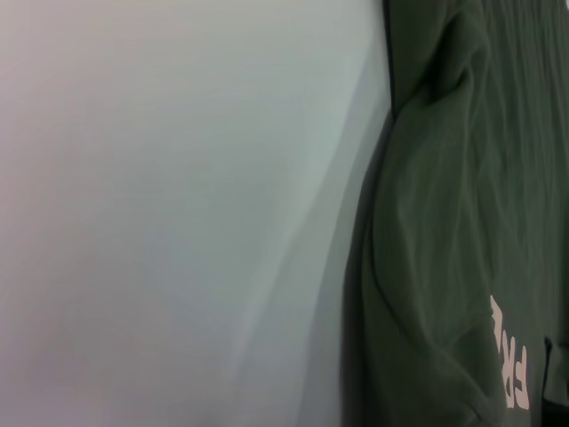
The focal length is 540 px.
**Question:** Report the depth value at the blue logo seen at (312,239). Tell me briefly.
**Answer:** No blue logo in view, so I can't say.

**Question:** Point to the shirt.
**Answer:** (444,223)

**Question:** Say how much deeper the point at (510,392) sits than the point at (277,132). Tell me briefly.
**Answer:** 0.203 meters.

